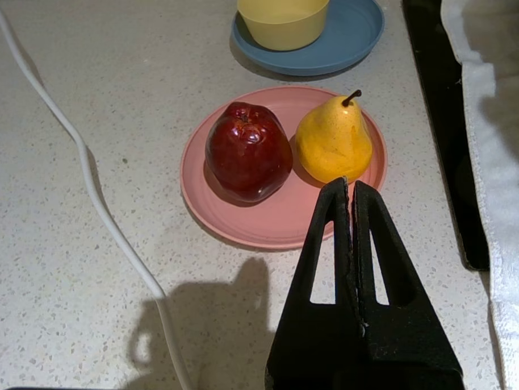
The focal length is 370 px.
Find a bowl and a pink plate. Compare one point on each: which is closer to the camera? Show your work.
Bowl: pixel (292, 27), depth ~ 43.1 cm
Pink plate: pixel (266, 225), depth ~ 32.2 cm
Depths: 32.2 < 43.1
Closer: pink plate
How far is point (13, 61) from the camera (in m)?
0.46
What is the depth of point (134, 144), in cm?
38.2
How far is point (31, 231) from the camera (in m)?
0.33
